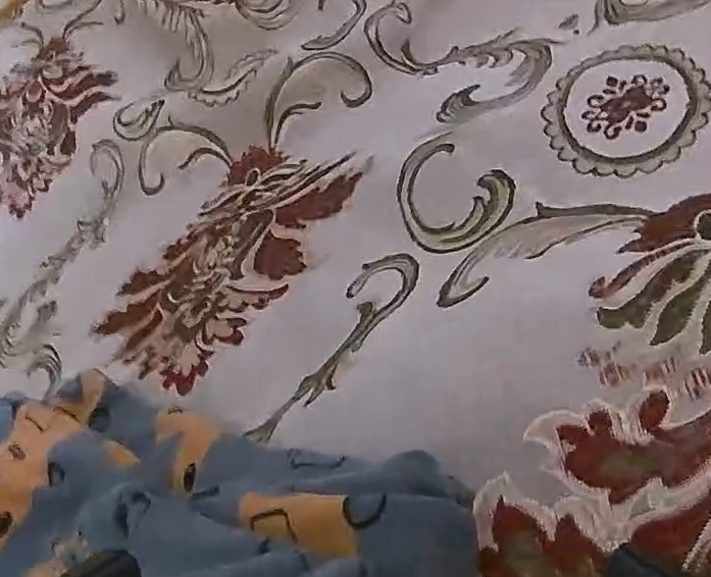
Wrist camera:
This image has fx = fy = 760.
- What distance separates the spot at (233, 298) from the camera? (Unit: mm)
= 319
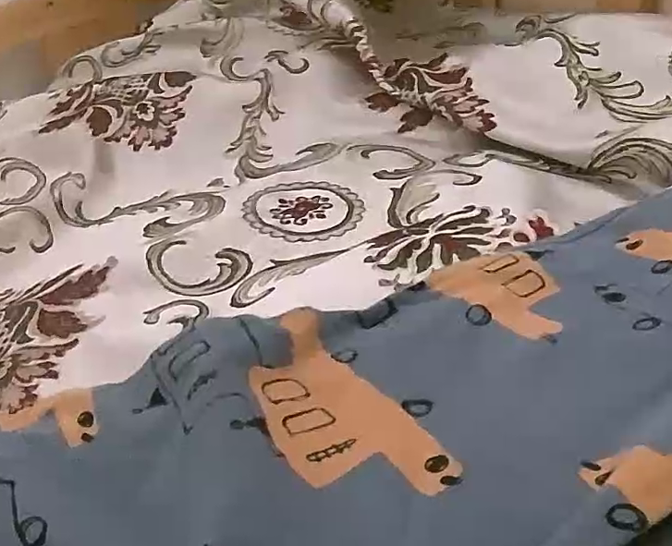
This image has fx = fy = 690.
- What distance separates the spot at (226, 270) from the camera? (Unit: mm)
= 365
